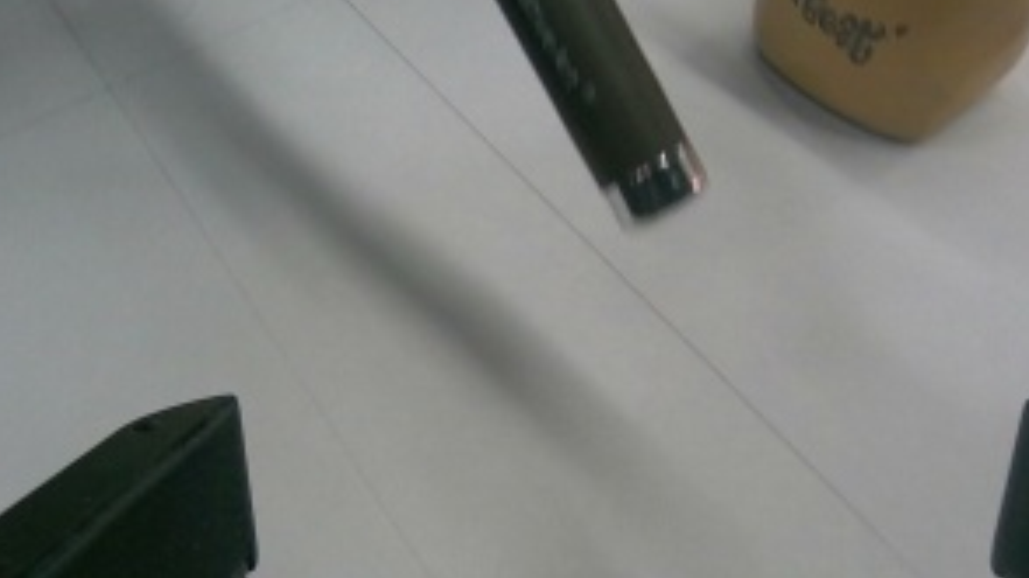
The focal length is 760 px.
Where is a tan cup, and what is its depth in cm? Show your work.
Pixel: (894, 40)
Edges: (761, 52), (1023, 52)
Size in pixels = 1023 - 761 = 262 px
Actual size ≈ 7.7 cm
Distance from the camera = focal length × actual size / size in pixels = 760 × 7.7 / 262 = 22.3 cm
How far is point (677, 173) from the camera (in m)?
0.135
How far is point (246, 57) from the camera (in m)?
0.280
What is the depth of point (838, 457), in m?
0.194
